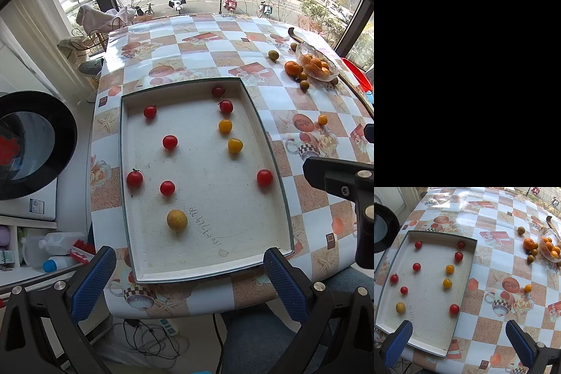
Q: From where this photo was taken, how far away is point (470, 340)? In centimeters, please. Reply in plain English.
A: About 24.0 cm.
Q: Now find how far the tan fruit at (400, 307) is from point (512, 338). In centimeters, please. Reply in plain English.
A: About 24.2 cm apart.
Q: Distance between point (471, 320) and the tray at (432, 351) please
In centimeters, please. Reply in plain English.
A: I get 11.9 cm.
